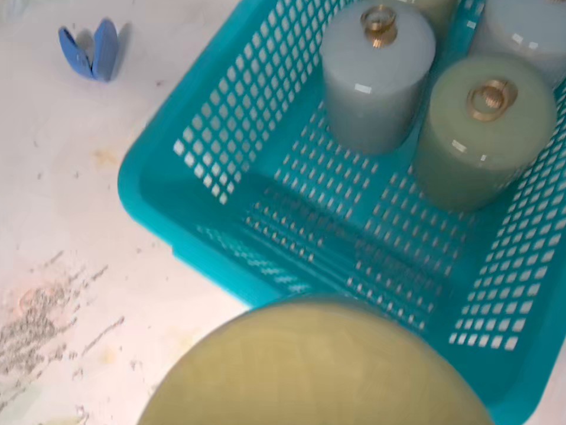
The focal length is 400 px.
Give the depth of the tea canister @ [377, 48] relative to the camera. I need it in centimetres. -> approximately 27.7 centimetres
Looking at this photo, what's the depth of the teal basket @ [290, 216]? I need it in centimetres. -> approximately 34.4 centimetres
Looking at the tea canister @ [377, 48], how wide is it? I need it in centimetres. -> approximately 7.3 centimetres
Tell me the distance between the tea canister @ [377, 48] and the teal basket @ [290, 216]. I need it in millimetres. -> approximately 142 millimetres
